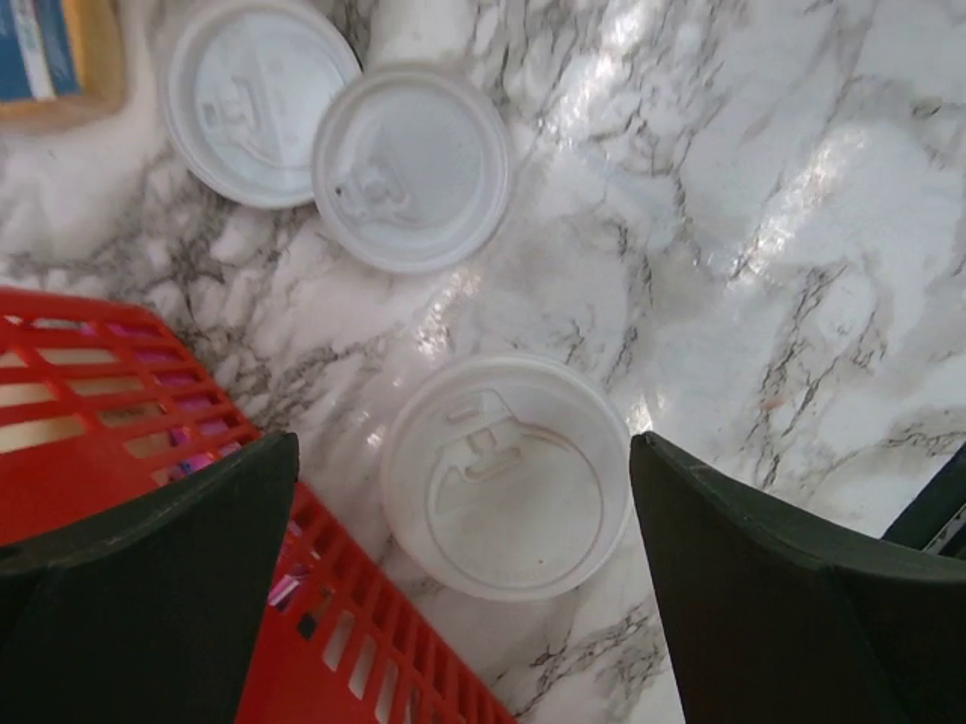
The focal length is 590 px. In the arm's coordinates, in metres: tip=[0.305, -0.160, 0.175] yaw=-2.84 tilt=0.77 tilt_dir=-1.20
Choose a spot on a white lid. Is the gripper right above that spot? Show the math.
White lid: at (504, 478)
Going straight down, the gripper lands at: (476, 413)
Error right in the picture ≈ 0.009 m
Error up in the picture ≈ -0.023 m
Picture right, in the arm's axes = (cos(yaw), sin(yaw)) = (cos(-2.84), sin(-2.84)) = (-0.955, -0.297)
Picture up, in the arm's axes = (-sin(yaw), cos(yaw)) = (0.297, -0.955)
Move = error right * picture right + error up * picture up = 0.009 * (-0.955, -0.297) + (-0.023) * (0.297, -0.955) = (-0.015, 0.019) m
Goal = tip + move = (0.305, -0.160) + (-0.015, 0.019) = (0.290, -0.141) m
Length of the move = sqrt((-0.015)^2 + 0.019^2) = 0.024 m
Lined up (within 0.02 m)? 0.024 >= 0.02, so no
